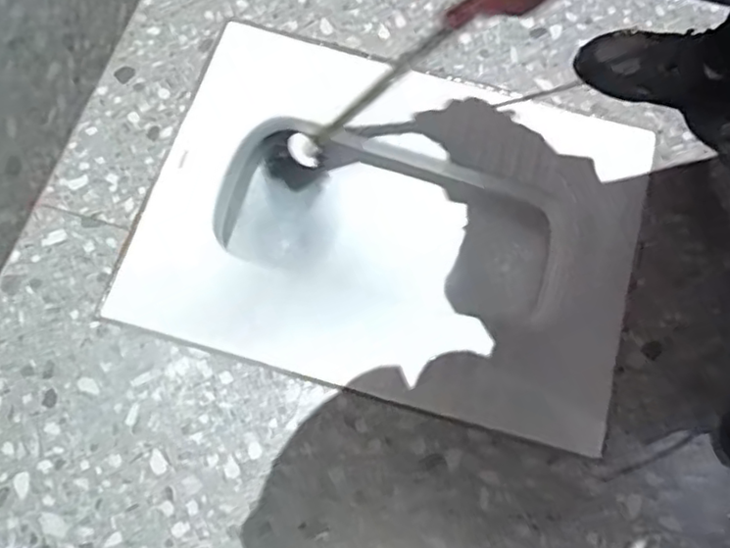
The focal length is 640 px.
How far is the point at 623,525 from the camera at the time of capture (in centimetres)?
65.5

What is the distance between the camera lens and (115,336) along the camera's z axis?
2.410 feet

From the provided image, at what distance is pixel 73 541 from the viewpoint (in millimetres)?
662

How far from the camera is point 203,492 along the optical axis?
0.678m

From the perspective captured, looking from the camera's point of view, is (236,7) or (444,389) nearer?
(444,389)

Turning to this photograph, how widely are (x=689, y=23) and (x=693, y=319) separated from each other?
428 mm

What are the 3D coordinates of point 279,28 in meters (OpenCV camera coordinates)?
(-0.113, -0.327, 0.867)

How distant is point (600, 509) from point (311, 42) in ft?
2.212

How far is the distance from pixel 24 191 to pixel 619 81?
73.0 centimetres

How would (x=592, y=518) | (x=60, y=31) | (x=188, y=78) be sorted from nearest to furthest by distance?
(x=592, y=518) → (x=60, y=31) → (x=188, y=78)

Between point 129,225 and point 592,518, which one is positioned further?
point 129,225

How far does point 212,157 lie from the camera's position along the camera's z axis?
0.812 metres

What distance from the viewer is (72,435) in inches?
27.43

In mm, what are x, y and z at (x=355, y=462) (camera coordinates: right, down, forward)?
(-10, 202, 687)

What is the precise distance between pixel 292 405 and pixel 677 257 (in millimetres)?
491

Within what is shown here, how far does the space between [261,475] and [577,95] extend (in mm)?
611

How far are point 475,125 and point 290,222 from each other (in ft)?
1.002

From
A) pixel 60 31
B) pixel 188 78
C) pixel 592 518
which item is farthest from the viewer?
pixel 188 78

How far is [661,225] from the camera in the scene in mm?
770

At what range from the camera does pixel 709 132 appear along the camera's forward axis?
0.805m

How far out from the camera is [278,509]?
67.0cm

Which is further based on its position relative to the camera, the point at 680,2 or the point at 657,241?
the point at 680,2

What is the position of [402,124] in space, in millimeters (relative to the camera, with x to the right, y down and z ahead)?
(49, -194, 831)
